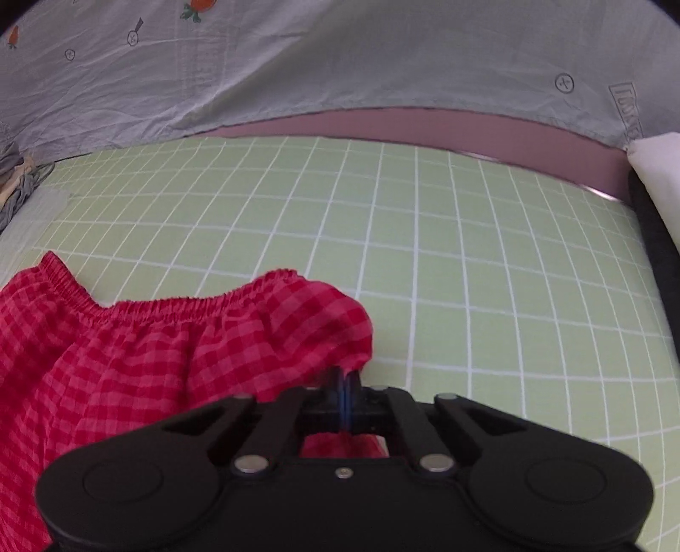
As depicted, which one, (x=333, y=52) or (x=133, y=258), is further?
(x=333, y=52)

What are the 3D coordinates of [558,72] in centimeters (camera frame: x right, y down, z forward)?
(25.0, -26.3, 23.8)

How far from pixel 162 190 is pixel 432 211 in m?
0.28

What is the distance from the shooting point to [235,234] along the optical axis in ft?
0.82

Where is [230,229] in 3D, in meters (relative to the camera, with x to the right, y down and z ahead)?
(-0.098, -0.055, 0.252)

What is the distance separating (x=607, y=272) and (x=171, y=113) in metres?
0.57

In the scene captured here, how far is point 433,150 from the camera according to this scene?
33.2cm

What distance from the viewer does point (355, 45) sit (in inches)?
10.59

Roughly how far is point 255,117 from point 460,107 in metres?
0.25

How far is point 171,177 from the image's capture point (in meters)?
0.31

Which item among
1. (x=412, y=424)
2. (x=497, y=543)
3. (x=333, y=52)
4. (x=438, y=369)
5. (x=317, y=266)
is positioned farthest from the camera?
(x=333, y=52)

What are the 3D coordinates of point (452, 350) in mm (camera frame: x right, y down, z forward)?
(67, 35, 191)

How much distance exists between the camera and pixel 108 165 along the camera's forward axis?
0.34 m

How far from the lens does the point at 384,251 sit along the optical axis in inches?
9.40

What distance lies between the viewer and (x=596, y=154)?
29.0cm

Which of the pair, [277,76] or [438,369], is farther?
[277,76]

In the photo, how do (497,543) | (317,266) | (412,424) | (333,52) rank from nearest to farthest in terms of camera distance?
(497,543) → (412,424) → (317,266) → (333,52)

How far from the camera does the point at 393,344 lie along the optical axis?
0.20 meters

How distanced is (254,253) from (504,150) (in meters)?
0.32

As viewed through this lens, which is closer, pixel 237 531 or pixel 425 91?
pixel 237 531

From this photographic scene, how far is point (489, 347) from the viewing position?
19.2cm

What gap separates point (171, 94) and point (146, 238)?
0.793 ft

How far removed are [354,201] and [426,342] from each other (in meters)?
0.14
